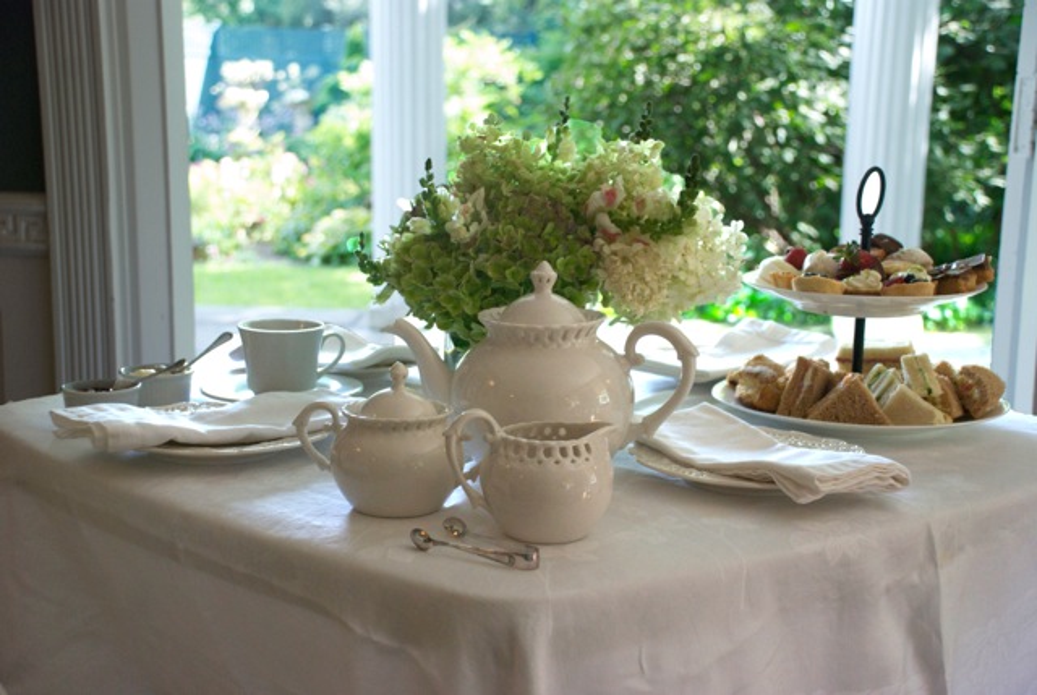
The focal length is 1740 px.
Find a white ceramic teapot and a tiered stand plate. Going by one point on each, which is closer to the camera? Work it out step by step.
White ceramic teapot: pixel (551, 365), depth ≈ 135.3 cm
Tiered stand plate: pixel (856, 300), depth ≈ 158.6 cm
Comparison: 135.3 < 158.6
Closer to the camera: white ceramic teapot
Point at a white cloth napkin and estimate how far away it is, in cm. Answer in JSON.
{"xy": [193, 425], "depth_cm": 143.9}
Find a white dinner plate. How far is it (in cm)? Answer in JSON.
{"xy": [841, 430], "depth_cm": 151.9}
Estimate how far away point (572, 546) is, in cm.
125.5
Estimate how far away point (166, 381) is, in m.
1.612
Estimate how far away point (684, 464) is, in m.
1.395
